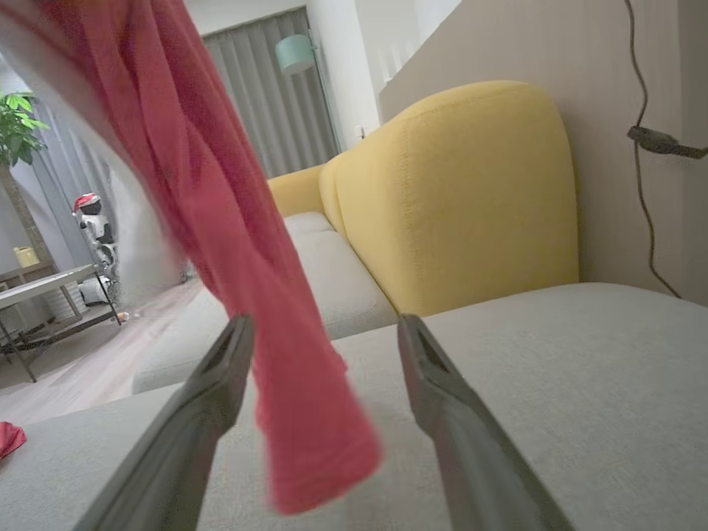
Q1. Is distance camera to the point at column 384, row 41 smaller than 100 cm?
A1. No

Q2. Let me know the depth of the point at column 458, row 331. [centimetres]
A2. 45.9 cm

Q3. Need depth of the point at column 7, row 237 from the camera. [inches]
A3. 111.0 in

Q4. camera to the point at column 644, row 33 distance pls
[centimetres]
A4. 48.1 cm

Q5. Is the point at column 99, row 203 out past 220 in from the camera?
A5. No

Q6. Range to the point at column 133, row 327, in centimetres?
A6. 224.5 cm

